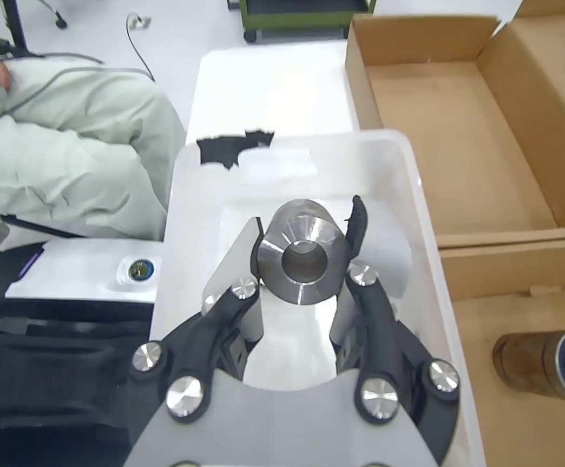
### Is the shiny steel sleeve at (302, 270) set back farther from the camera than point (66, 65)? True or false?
false

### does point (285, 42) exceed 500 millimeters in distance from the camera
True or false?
true

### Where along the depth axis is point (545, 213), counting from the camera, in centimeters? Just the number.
25.8

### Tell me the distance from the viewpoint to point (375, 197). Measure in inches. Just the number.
10.5

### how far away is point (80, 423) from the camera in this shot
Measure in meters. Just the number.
0.505

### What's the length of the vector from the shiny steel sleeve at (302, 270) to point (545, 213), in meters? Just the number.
0.323

